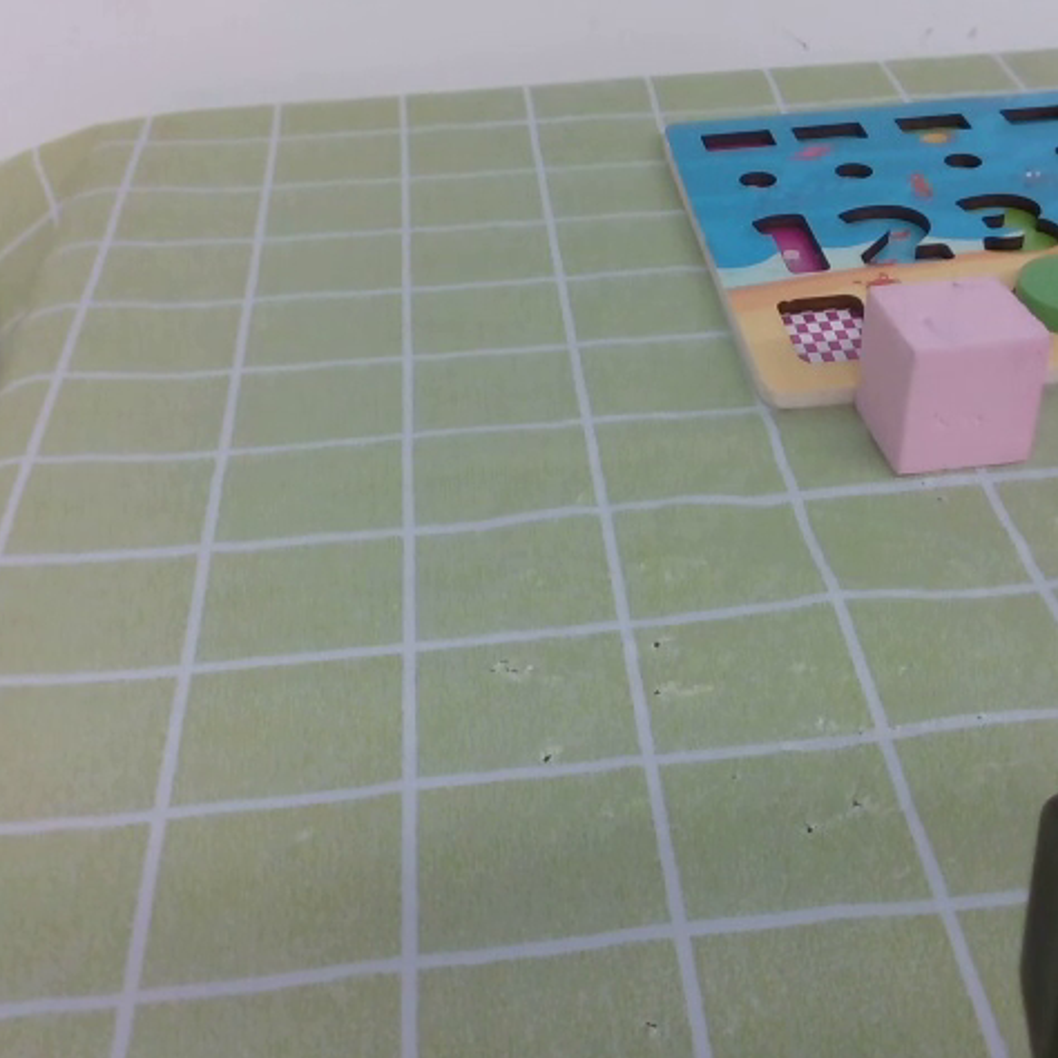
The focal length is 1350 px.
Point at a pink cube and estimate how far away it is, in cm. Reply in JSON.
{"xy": [956, 356], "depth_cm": 32.6}
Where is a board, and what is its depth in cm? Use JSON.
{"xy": [811, 206], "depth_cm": 45.5}
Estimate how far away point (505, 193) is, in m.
0.47
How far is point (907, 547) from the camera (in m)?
0.33
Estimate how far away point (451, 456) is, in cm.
35.4
